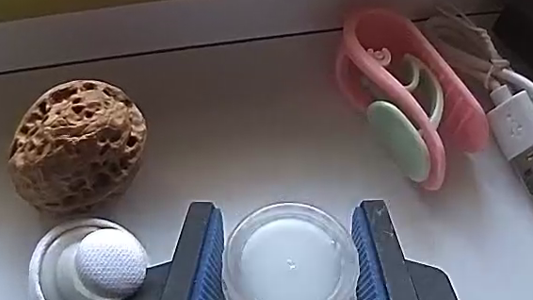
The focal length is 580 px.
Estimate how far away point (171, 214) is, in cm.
12.9
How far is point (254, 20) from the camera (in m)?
0.154
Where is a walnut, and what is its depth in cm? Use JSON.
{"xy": [78, 147], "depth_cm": 10.7}
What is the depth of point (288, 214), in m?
0.115
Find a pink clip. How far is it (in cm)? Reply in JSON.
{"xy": [371, 32], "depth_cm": 15.0}
